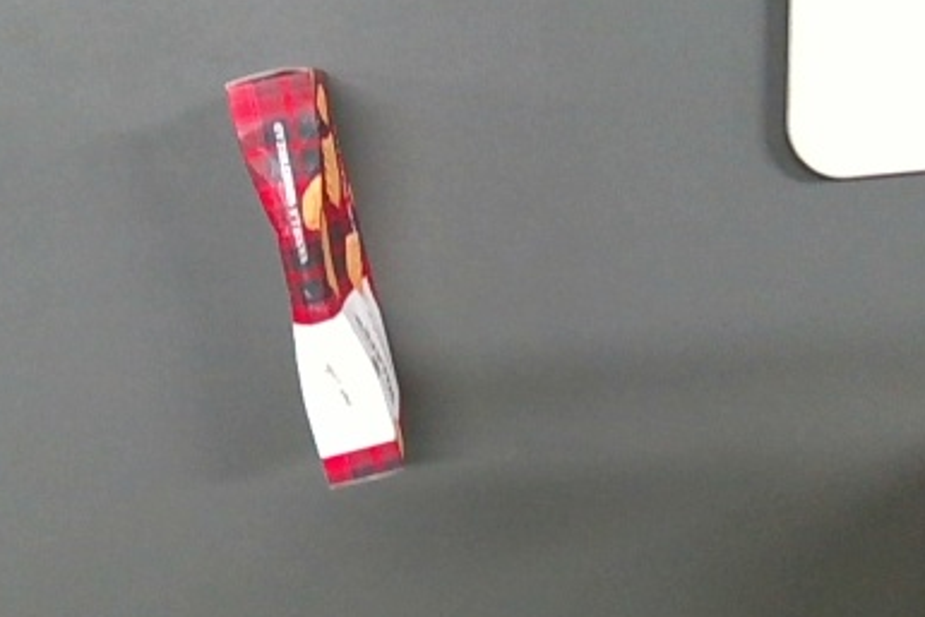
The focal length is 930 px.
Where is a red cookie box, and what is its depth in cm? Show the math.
Pixel: (323, 282)
Opposite edges: (271, 72), (370, 476)
Span in the image = sqrt((370 - 271)^2 + (476 - 72)^2) = 416 px
Actual span: about 22.4 cm
Distance = focal length * actual span / span in the image = 930 * 22.4 / 416 = 50.1 cm
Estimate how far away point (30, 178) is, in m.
0.548
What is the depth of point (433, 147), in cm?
54.6
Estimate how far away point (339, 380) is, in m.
0.508
